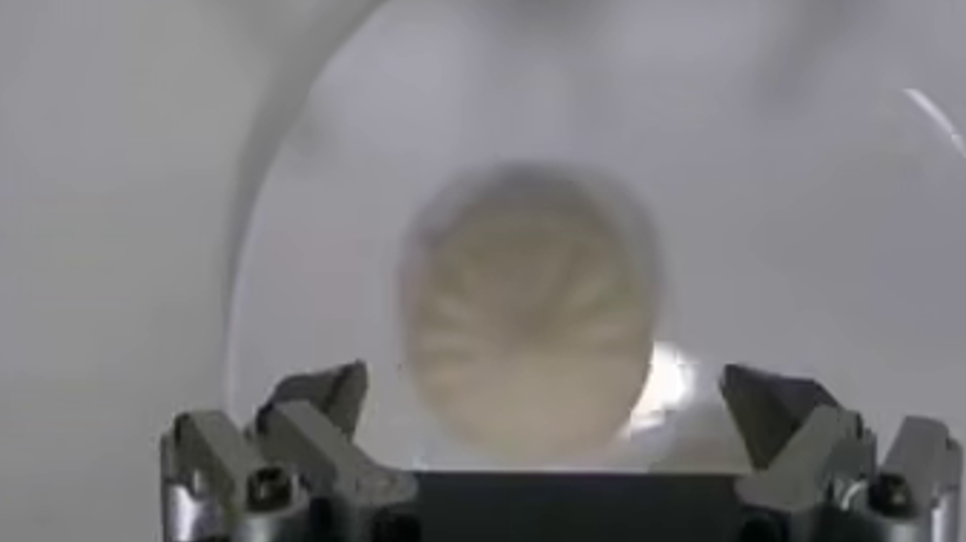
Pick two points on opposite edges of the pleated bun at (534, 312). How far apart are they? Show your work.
True size ≈ 8.5 cm
Opposite edges: (402, 312), (654, 312)
Size in pixels = 654 - 402 = 252 px
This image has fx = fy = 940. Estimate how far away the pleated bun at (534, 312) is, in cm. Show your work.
Distance from the camera = focal length × true size / size in pixels = 940 × 8.5 / 252 = 31.7 cm
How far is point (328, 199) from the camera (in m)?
0.303
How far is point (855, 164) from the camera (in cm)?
32.3
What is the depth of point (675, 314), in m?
0.321
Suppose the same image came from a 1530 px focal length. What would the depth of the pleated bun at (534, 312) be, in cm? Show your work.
Distance from the camera = focal length × true size / size in pixels = 1530 × 8.5 / 252 = 51.6 cm
